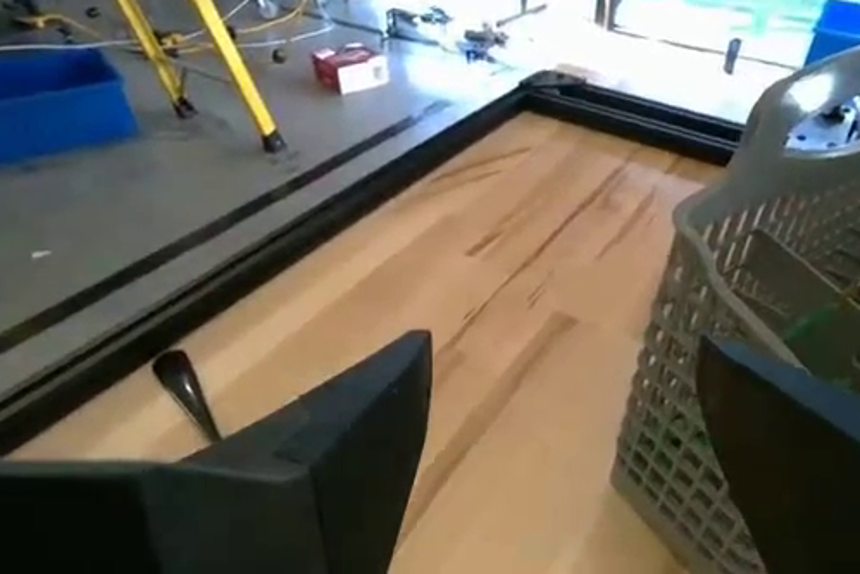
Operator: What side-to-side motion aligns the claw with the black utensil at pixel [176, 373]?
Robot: 21.0 centimetres to the left
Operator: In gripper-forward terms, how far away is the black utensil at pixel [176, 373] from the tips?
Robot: about 19.4 centimetres
